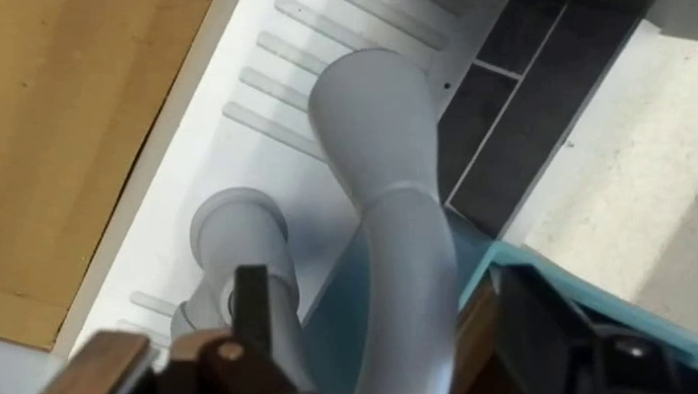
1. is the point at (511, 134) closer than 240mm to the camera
Nope.
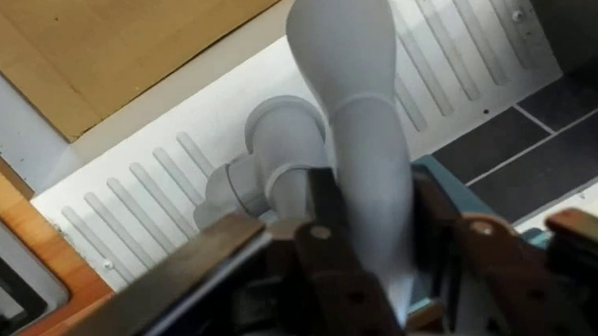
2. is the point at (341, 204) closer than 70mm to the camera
Nope.
